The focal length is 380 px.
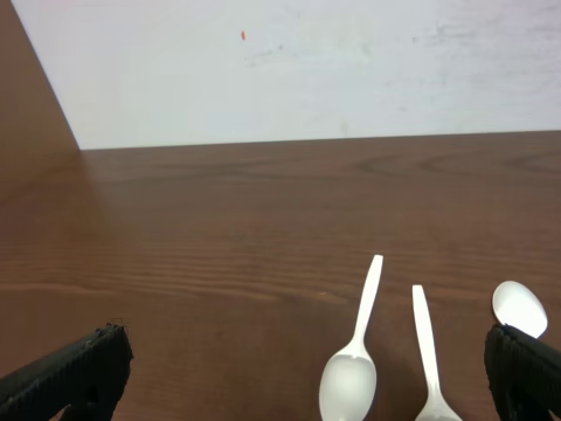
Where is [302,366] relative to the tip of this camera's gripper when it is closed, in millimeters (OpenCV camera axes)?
(11, 80, 182)

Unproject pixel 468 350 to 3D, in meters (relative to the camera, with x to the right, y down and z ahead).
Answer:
(0.136, 0.101, 0.265)

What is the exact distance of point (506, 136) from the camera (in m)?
0.541

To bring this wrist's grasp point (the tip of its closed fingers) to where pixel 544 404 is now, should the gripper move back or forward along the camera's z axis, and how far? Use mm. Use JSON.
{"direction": "back", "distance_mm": 26}

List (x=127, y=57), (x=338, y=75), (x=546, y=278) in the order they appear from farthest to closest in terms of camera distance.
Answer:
(x=127, y=57) → (x=338, y=75) → (x=546, y=278)

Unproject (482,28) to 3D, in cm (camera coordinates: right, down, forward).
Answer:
(26.7, -24.1, 48.3)

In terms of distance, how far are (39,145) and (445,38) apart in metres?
0.655

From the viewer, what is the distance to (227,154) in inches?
24.64

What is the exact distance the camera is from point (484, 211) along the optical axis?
398 millimetres

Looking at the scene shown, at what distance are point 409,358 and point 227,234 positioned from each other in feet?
0.788

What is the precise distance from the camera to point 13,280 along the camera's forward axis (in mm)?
422

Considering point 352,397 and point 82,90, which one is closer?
point 352,397

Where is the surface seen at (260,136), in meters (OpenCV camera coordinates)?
(-0.033, -0.124, 0.640)

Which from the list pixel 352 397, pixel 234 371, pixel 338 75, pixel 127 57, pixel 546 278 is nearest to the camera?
pixel 352 397

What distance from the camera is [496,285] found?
31.1 cm

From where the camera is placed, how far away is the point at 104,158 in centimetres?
69.1

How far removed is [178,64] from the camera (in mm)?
601

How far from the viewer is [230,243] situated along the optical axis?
41.9 cm

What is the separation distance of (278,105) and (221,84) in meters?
0.096

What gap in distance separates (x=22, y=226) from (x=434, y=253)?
1.695ft

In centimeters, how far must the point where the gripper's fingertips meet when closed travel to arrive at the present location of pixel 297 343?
21.2

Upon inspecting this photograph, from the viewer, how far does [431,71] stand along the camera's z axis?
0.525 meters

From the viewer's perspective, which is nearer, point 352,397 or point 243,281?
point 352,397

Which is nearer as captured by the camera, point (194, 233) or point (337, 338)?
point (337, 338)

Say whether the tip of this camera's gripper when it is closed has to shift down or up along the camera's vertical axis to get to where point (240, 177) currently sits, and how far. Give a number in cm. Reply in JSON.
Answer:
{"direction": "up", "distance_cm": 8.1}

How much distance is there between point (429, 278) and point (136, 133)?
565 mm

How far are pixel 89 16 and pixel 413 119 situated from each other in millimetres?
517
